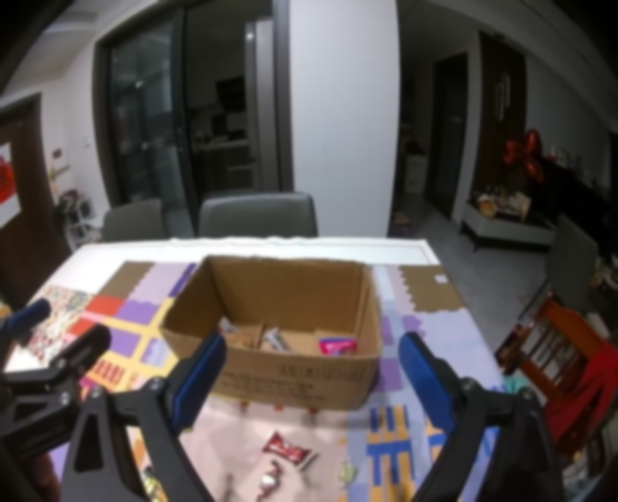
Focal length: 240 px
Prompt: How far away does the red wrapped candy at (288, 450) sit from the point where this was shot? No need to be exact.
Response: Looks like 22 centimetres.

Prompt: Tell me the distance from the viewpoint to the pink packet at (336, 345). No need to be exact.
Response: Looks like 34 centimetres.

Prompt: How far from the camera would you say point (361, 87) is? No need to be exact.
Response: Estimated at 99 centimetres.

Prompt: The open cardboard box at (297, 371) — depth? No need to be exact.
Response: Its depth is about 21 centimetres.

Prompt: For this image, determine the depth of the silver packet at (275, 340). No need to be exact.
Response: Depth: 36 centimetres.

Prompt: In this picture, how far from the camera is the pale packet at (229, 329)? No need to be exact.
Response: Its depth is about 37 centimetres.

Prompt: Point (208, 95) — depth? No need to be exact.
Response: 260 centimetres.

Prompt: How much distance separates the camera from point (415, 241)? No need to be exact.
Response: 67 centimetres or so.

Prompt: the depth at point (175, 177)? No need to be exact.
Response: Point (175, 177) sits about 145 centimetres away.

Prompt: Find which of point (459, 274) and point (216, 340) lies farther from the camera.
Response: point (459, 274)

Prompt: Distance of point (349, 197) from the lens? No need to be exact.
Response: I'd say 139 centimetres.

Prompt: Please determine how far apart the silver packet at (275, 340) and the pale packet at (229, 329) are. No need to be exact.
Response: About 8 centimetres.

